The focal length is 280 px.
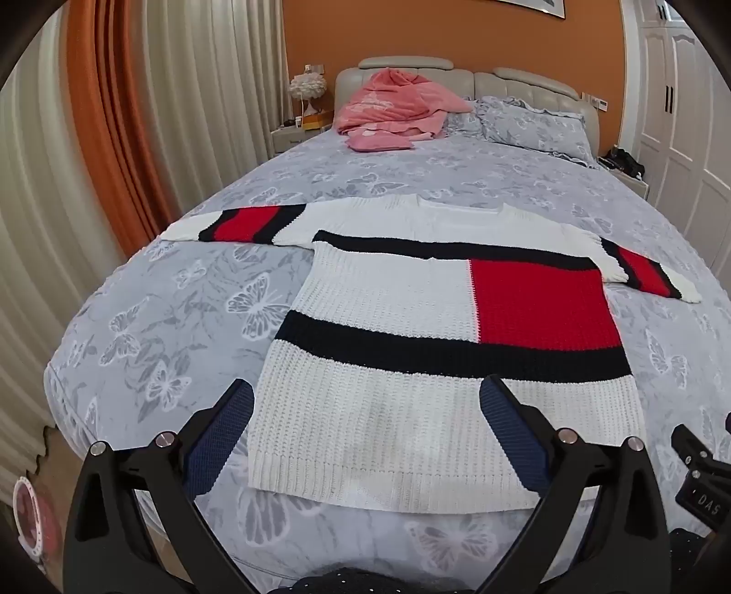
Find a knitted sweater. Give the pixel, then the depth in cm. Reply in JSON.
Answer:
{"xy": [389, 297], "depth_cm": 35.6}

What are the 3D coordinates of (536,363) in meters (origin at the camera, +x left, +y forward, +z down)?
(-0.184, 0.255, 0.071)

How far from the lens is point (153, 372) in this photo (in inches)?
10.74

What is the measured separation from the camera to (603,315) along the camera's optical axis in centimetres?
28.8

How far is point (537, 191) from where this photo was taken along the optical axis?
2.148ft

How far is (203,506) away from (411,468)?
0.19 meters

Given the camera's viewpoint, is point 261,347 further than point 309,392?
Yes

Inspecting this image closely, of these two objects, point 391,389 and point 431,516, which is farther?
point 391,389

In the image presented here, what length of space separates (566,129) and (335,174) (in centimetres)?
136.0

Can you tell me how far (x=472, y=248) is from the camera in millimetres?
422

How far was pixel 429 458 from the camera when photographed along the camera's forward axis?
0.673 feet

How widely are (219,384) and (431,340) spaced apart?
0.23 meters

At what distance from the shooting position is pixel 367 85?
134.0 cm

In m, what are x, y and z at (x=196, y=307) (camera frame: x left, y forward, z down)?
(0.242, 0.355, 0.015)

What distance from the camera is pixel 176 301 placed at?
368mm

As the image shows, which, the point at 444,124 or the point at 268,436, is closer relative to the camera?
the point at 268,436

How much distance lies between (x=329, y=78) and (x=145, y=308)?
2.18m

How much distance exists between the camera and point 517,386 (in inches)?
9.45
